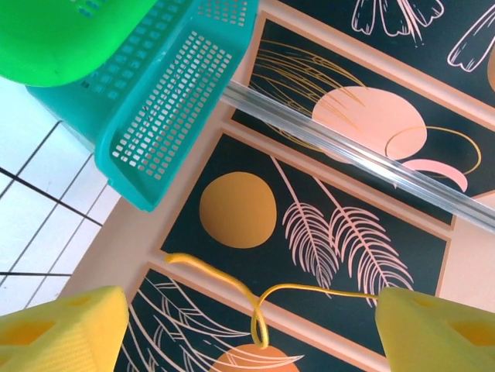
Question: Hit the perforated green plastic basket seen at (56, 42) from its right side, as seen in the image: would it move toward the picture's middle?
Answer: no

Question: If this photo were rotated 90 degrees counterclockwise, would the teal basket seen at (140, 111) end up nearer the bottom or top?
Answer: bottom

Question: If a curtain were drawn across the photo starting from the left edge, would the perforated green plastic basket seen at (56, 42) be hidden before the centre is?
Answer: yes

